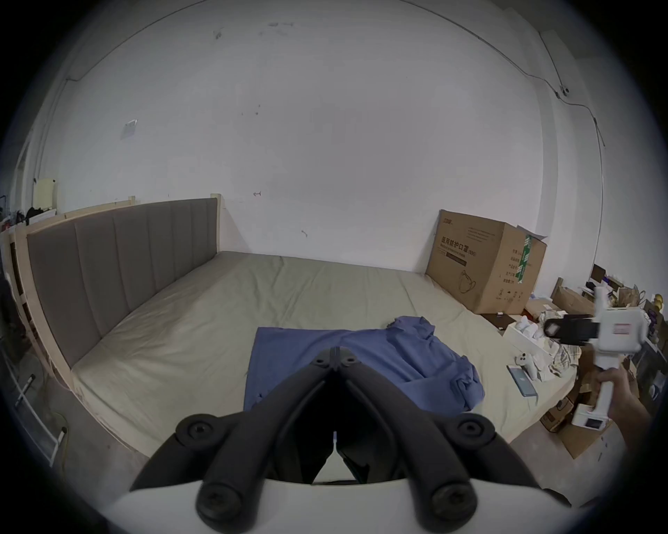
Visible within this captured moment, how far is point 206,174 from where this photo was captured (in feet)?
3.407

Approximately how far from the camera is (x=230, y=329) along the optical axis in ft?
1.696

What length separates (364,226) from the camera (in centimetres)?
126.3

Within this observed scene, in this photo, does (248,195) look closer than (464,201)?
Yes

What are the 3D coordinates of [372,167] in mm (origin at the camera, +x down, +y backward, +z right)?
(-637, -1141, 244)

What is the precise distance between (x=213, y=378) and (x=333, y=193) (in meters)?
1.128

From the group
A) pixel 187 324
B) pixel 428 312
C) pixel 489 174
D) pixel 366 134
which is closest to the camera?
pixel 187 324

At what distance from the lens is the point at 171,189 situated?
1.022m

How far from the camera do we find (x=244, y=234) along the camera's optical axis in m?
1.203

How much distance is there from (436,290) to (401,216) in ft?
1.772

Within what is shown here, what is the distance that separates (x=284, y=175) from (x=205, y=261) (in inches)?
27.57

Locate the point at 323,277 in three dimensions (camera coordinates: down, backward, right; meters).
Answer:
(0.051, -1.005, -0.054)

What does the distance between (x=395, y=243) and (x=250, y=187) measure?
1030 millimetres

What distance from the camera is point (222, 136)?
0.968 metres

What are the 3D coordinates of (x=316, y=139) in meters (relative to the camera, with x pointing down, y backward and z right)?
(-0.791, -1.056, -0.106)

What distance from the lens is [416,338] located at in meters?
0.559

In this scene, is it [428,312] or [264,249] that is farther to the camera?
[264,249]

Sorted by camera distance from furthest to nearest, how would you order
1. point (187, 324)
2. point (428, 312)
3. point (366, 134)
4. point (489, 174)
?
point (489, 174)
point (366, 134)
point (428, 312)
point (187, 324)

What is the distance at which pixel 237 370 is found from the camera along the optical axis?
0.385 meters

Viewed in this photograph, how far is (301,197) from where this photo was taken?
3.834 feet

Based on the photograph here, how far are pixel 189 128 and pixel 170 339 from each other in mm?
1376

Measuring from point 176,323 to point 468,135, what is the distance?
79.37 inches

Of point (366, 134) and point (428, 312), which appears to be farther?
point (366, 134)
